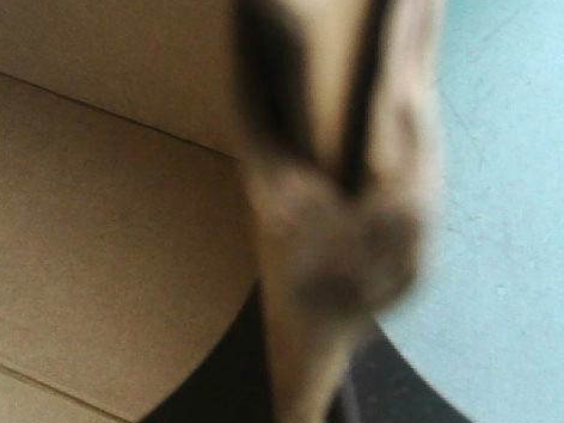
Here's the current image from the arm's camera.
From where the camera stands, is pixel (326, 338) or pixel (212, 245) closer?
pixel (326, 338)
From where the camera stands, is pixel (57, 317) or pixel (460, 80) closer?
pixel (57, 317)
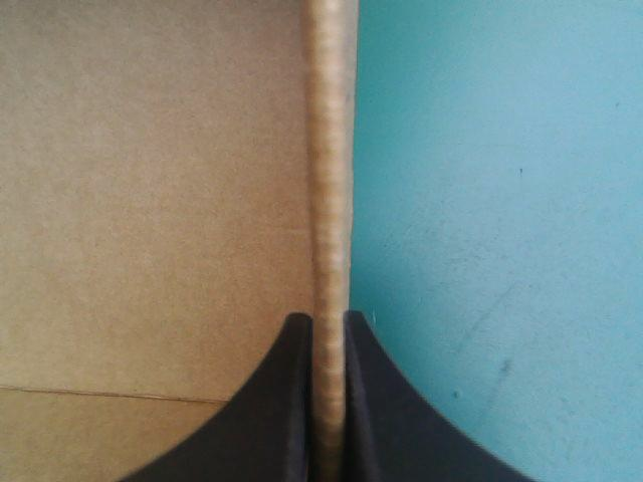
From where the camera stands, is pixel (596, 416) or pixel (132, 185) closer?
pixel (132, 185)
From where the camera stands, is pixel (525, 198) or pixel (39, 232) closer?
pixel (39, 232)
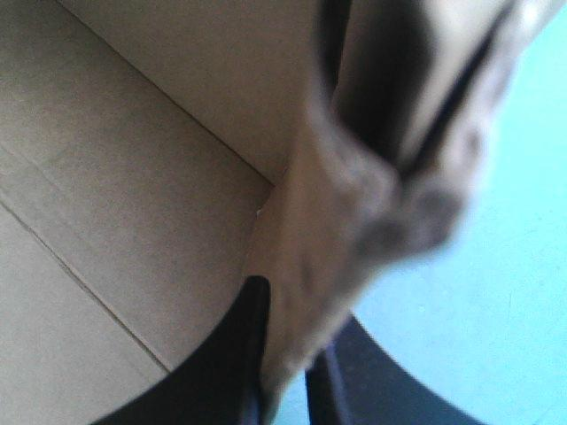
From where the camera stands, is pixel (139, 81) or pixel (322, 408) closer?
pixel (322, 408)
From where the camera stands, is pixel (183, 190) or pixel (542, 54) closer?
pixel (183, 190)
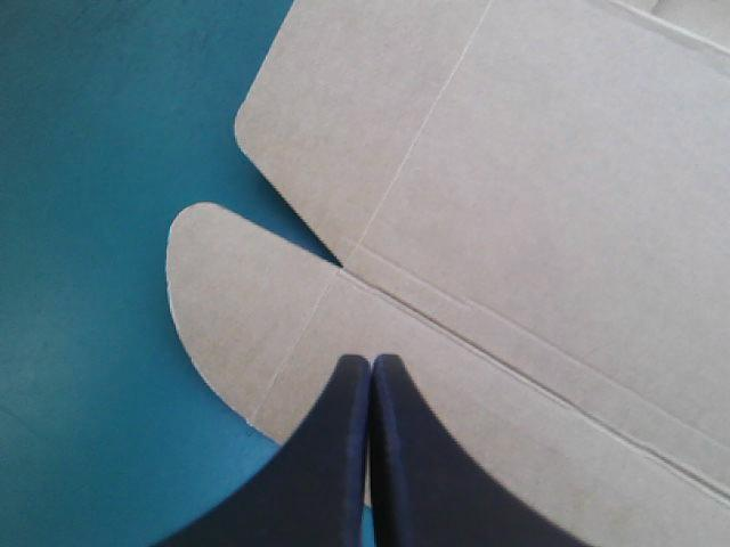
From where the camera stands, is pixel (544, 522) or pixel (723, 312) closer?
pixel (544, 522)
